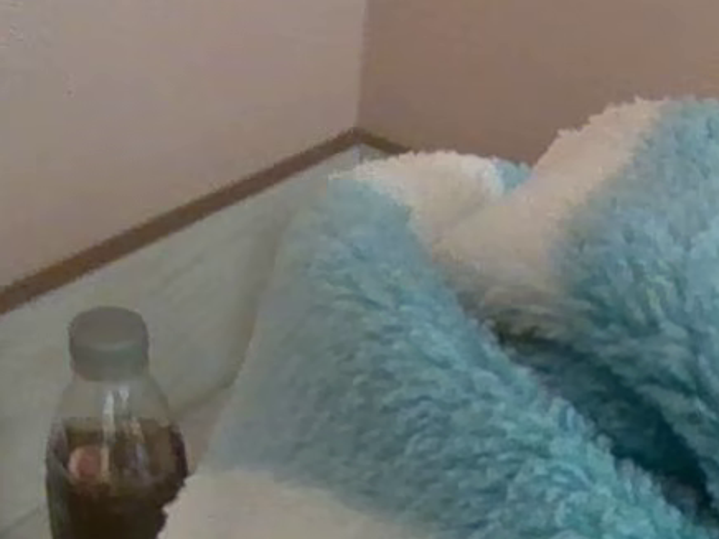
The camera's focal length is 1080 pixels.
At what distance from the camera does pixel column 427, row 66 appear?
Somewhere near 84.2 cm.
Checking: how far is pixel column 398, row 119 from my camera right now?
87.7 cm.
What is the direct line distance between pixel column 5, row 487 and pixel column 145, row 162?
Around 21.9 cm.
